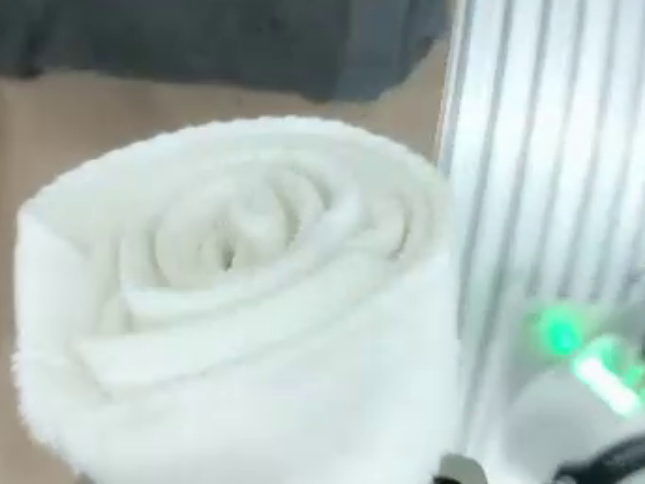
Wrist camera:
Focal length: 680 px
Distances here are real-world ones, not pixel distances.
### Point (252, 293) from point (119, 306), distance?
2.1 cm.

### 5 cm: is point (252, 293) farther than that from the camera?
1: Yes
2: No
1

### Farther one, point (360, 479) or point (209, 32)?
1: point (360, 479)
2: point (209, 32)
2

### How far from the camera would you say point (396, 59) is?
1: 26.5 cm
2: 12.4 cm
1

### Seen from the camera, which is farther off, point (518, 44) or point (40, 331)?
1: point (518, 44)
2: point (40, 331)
1

